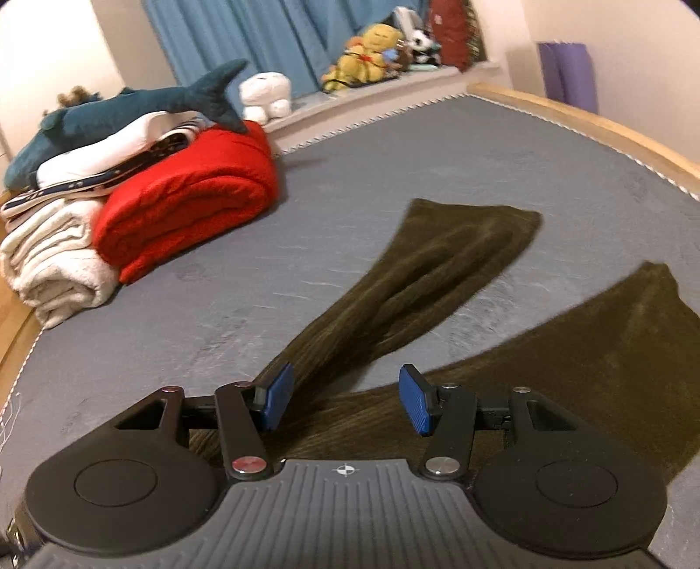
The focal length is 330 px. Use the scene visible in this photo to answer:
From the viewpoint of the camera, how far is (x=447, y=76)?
1132mm

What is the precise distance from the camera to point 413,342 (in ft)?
1.31

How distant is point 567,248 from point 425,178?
38.7 cm

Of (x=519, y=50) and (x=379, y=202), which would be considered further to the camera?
(x=519, y=50)

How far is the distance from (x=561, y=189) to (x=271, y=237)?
2.108 ft

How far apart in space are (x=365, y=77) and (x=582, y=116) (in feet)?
3.20

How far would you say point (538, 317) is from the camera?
35.3 cm

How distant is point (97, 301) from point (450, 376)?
43.92 inches

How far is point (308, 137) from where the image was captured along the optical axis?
1.27 m

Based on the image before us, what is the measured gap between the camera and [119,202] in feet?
2.52

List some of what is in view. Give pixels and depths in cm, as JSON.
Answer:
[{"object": "red folded blanket", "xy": [188, 206], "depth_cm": 80.3}, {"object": "blue shark plush", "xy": [131, 110], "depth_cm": 79.3}]

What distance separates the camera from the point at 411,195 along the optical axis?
0.67m

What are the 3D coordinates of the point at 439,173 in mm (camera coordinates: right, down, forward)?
(211, -283, 702)

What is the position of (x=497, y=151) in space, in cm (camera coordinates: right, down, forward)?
(36.9, -35.8, 69.7)

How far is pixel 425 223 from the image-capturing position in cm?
54.2

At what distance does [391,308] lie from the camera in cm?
41.4

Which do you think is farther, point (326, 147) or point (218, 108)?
point (326, 147)

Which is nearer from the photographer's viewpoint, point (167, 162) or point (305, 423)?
point (305, 423)
